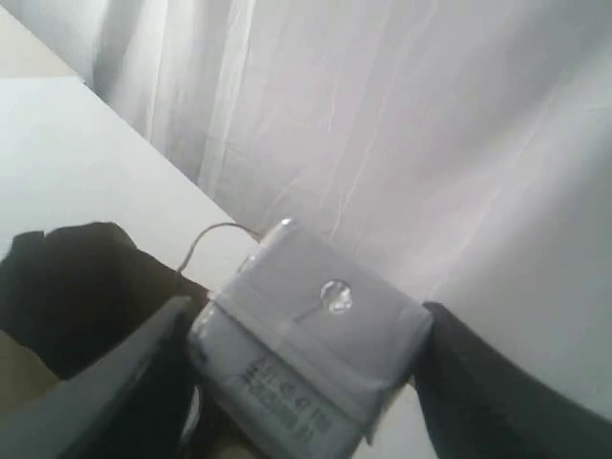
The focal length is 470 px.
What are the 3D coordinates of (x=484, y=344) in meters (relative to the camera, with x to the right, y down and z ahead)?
(0.036, 0.027, 0.096)

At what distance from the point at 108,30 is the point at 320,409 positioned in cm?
131.6

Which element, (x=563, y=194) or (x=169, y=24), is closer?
(x=563, y=194)

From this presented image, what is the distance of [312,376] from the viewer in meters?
0.092

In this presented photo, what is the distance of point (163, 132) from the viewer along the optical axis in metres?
1.141

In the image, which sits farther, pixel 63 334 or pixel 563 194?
pixel 563 194

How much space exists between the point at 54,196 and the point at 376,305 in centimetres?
81.3

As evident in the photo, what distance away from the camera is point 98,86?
1.302 meters

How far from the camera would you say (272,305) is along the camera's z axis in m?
0.097

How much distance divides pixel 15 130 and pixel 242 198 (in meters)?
0.446

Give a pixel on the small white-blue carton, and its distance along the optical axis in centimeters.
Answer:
(307, 339), 9.5 centimeters

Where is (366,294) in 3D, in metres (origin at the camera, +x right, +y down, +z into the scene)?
(0.013, 0.019, 0.103)

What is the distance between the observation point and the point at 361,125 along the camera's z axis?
0.769m

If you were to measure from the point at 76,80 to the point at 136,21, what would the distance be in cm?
20.4

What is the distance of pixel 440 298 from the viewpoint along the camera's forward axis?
28.92 inches

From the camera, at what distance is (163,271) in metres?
0.375

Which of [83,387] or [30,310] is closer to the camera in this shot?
[83,387]

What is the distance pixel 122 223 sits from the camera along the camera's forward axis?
0.789m
